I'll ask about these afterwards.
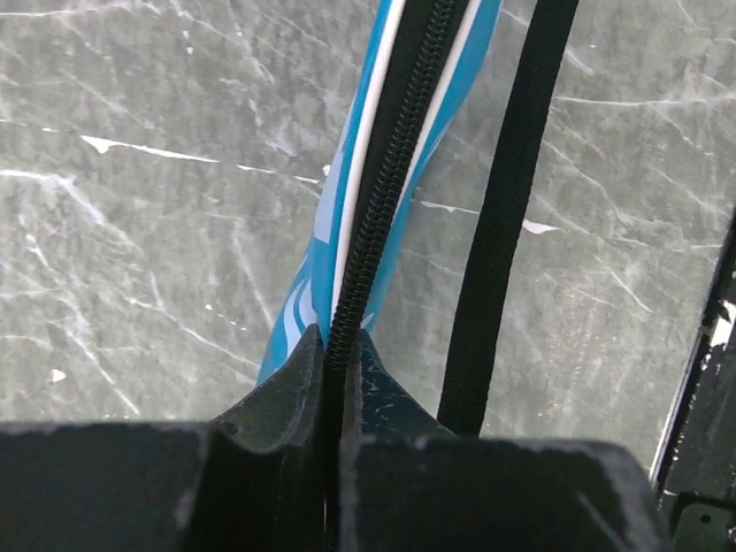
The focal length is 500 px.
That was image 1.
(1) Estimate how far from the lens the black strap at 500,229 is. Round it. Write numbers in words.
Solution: thirty-two centimetres
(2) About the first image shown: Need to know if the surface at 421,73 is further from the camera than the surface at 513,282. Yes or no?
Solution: no
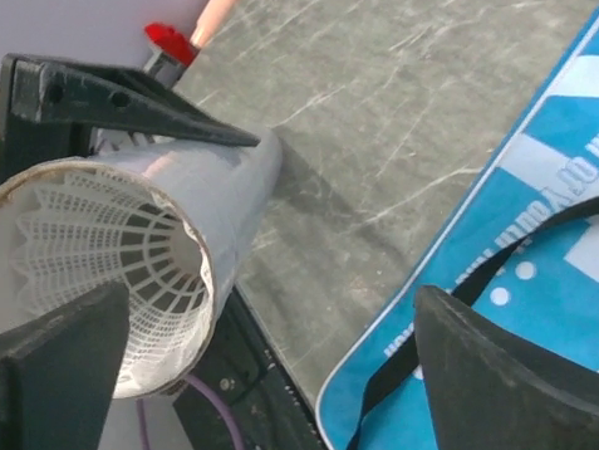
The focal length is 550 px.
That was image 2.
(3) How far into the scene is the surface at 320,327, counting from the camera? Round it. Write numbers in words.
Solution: forty-seven centimetres
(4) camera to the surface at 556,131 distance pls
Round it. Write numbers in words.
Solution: thirty-seven centimetres
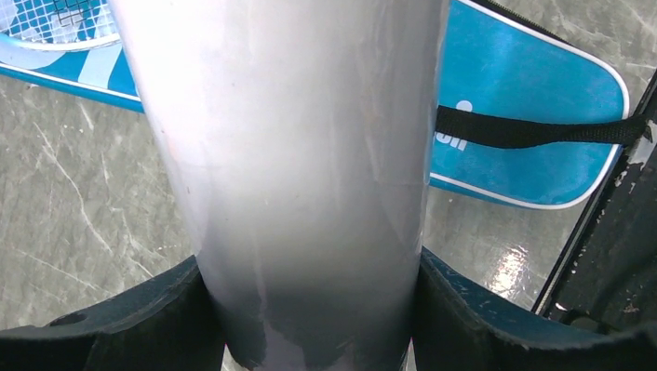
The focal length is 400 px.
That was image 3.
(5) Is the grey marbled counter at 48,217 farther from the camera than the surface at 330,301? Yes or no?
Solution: yes
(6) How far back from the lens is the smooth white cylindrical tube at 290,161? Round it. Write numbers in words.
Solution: seven centimetres
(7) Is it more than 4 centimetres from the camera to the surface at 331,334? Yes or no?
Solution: yes
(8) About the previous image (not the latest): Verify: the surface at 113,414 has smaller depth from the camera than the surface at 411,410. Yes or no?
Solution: no
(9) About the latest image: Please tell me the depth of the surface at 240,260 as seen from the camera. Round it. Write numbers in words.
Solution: eight centimetres
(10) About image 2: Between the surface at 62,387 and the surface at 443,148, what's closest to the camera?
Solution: the surface at 62,387
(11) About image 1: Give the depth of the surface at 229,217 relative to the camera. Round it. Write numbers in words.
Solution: thirty-four centimetres
